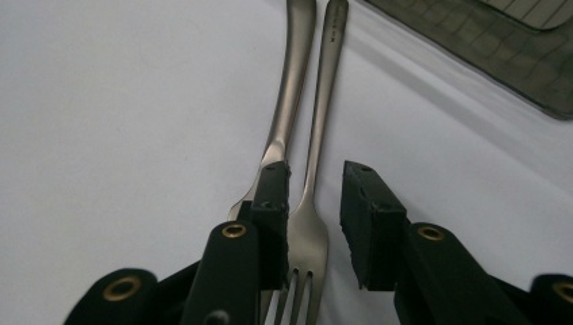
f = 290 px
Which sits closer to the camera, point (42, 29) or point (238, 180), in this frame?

Point (42, 29) and point (238, 180) differ in depth, and the closer of them is point (238, 180).

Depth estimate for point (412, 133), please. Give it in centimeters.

Point (412, 133) sits 14.1 cm from the camera.

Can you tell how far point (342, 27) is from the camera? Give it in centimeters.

The distance between the lens and point (342, 27) is 16.6 cm.

